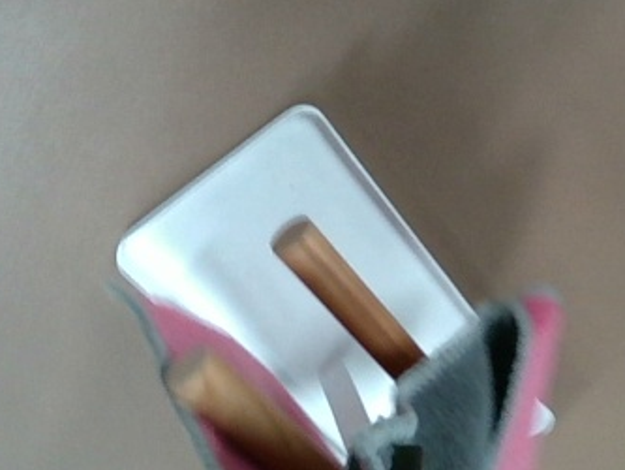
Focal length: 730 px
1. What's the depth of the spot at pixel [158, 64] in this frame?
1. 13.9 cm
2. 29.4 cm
2.
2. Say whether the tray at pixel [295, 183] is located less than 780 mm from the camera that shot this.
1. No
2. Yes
2.
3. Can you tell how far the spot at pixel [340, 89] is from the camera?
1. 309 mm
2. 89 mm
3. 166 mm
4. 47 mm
1.
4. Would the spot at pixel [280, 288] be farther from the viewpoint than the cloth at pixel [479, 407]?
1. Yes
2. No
1.
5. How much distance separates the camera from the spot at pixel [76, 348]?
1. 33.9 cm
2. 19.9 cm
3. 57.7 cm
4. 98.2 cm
1.
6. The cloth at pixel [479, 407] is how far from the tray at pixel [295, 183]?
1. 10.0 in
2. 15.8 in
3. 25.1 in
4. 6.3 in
4.
